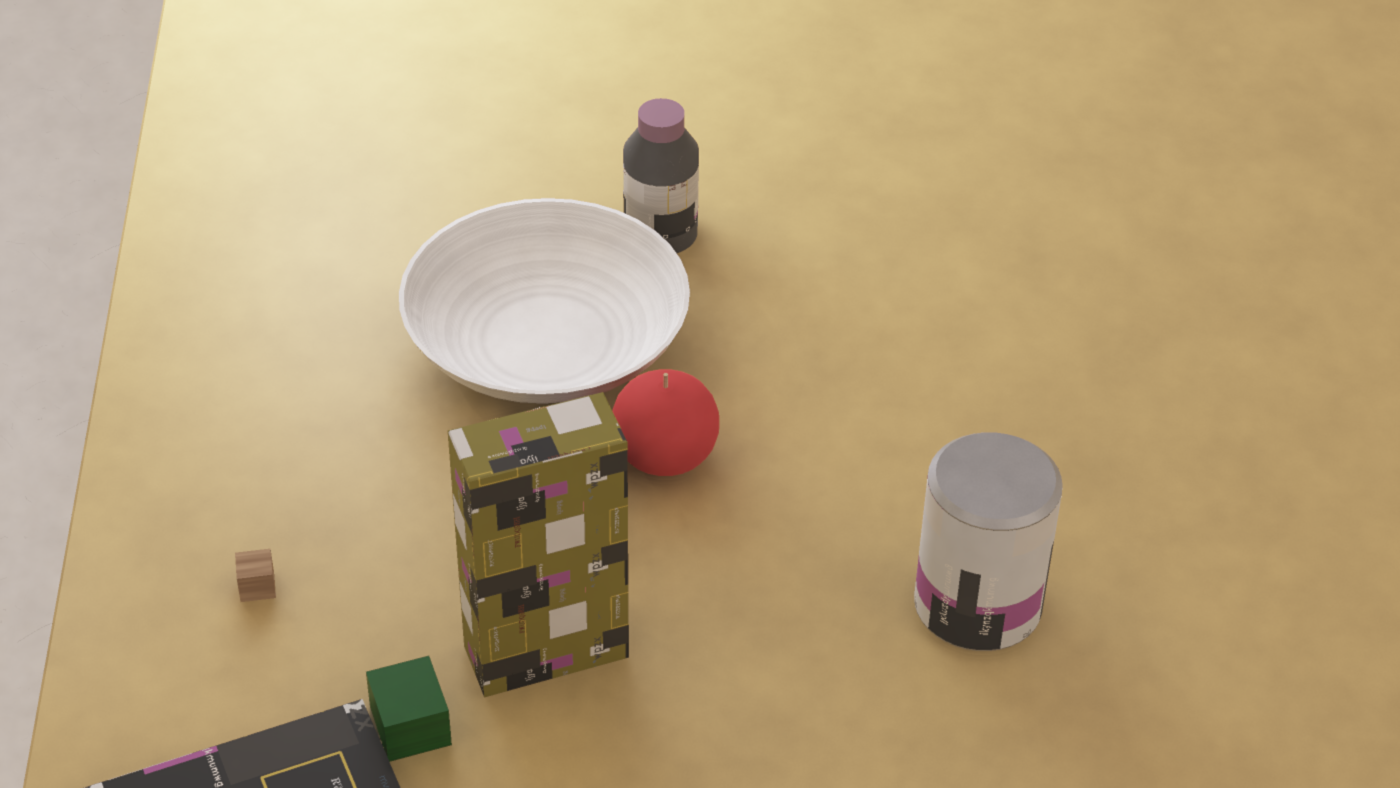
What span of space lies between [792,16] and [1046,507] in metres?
0.616

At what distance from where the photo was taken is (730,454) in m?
1.571

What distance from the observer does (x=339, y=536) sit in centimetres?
151.8

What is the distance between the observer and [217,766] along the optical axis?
1383 millimetres

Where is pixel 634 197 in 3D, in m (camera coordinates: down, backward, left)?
(-0.128, -1.674, 0.043)

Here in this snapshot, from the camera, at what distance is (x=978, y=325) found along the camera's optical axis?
1.657 meters

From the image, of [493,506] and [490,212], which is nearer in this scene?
[493,506]

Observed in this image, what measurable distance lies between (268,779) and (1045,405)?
0.541 m

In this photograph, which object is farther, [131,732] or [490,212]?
[490,212]

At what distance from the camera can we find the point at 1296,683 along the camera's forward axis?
1.449 meters

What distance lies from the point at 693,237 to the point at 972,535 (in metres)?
0.393

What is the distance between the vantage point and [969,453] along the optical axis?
1.421m

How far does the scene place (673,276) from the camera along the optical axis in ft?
5.361

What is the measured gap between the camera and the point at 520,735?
1414 millimetres

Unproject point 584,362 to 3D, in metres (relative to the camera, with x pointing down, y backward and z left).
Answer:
(-0.020, -1.621, 0.073)

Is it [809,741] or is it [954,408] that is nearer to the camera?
[809,741]

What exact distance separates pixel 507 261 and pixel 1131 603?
1.532 feet
